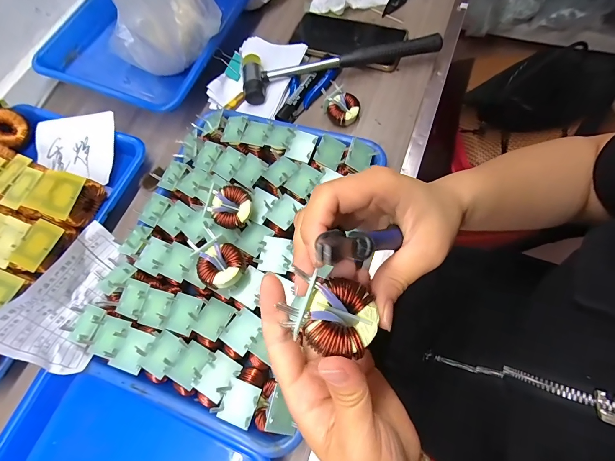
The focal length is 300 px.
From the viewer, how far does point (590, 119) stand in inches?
22.28

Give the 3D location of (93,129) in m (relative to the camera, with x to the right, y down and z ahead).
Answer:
(-0.284, -0.135, 0.405)

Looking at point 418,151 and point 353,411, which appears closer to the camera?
point 353,411

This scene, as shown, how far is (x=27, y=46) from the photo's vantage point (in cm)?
47.0

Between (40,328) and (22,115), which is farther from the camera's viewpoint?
(22,115)

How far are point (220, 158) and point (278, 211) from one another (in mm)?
101

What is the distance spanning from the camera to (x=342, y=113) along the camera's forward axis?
1.267 feet

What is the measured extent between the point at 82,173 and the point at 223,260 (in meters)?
0.282

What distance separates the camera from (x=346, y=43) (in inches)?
19.52

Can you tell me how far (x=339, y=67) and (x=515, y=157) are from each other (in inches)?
10.29

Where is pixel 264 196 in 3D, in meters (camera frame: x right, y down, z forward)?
(-0.047, -0.037, 0.331)

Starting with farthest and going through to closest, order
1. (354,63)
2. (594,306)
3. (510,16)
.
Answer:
(510,16), (354,63), (594,306)

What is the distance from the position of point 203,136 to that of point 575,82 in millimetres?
639

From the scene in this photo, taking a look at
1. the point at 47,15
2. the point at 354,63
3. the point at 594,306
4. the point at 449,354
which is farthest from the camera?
the point at 47,15

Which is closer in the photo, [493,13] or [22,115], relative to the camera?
[22,115]

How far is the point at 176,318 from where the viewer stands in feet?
0.965

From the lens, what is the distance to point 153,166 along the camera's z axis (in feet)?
1.364

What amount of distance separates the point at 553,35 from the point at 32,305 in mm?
1689

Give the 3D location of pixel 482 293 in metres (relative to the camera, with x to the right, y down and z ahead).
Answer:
(0.202, 0.072, 0.350)

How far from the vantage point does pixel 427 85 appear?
0.411 m

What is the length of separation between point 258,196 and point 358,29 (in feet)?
1.079

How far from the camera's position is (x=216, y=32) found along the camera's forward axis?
395 millimetres

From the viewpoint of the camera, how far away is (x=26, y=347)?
26.7 centimetres
